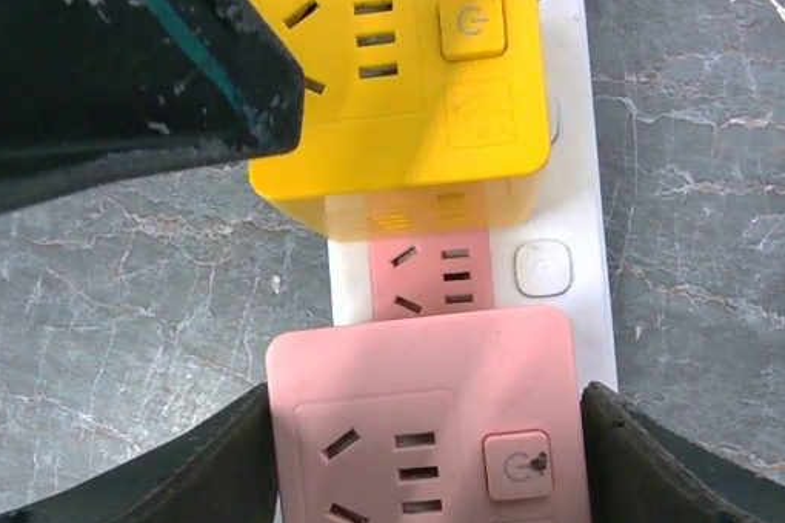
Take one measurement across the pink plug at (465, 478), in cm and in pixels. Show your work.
True size ≈ 5.8 cm
Edge pixels: (281, 499), (585, 466)
Apparent size = √((585 - 281)² + (499 - 466)²) = 306 px
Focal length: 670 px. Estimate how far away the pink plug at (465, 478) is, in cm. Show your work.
Depth = focal length · true size / apparent size = 670 · 5.8 / 306 = 12.7 cm
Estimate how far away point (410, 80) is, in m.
0.127
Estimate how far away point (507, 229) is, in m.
0.154
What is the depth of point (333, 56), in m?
0.128
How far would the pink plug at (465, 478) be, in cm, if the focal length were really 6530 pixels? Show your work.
Depth = focal length · true size / apparent size = 6530 · 5.8 / 306 = 123.8 cm
